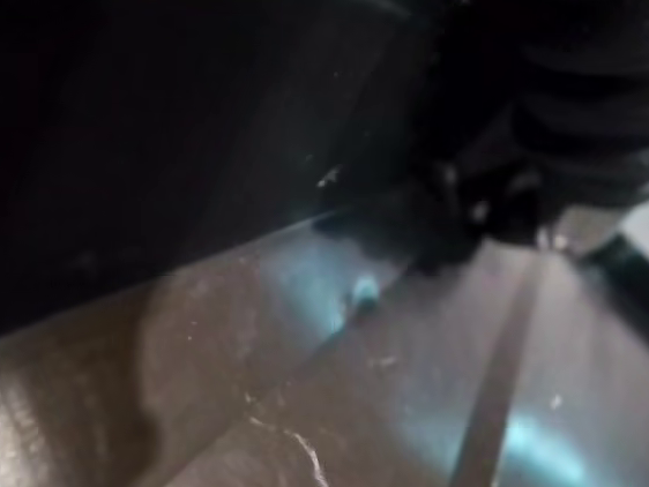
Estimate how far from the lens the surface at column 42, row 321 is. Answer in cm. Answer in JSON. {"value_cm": 8.3}
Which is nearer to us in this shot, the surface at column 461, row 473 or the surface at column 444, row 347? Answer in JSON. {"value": "surface at column 461, row 473"}
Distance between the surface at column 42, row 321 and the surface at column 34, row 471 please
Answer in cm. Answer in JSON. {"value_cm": 3.1}
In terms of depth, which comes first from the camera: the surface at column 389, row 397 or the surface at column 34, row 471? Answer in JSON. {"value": "surface at column 34, row 471"}
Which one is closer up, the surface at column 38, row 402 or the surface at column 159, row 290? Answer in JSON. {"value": "surface at column 38, row 402"}
